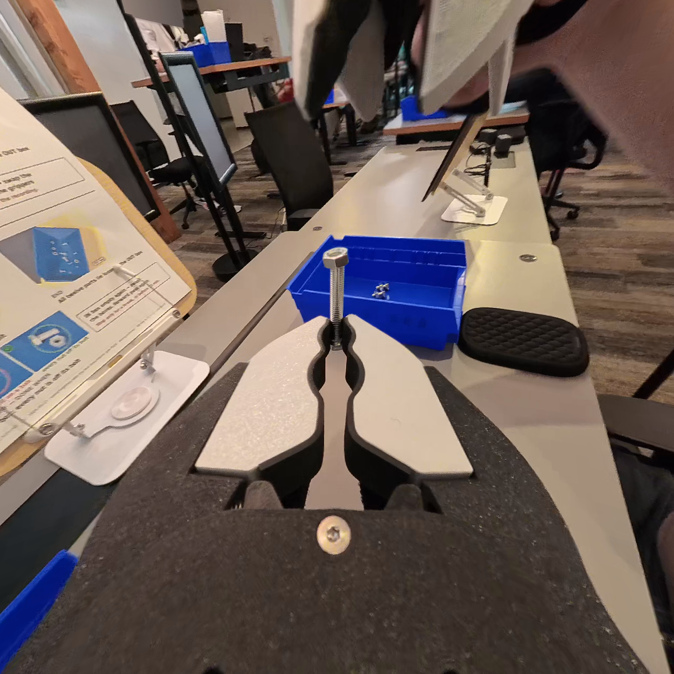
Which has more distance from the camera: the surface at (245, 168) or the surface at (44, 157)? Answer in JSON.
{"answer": "surface at (245, 168)"}
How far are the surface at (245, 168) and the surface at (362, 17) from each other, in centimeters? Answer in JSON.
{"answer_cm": 550.5}
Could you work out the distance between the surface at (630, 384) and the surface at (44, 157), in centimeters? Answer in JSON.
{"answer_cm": 178.2}
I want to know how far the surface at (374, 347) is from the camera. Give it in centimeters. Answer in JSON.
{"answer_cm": 10.5}
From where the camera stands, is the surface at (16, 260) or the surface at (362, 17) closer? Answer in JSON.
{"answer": "surface at (362, 17)"}
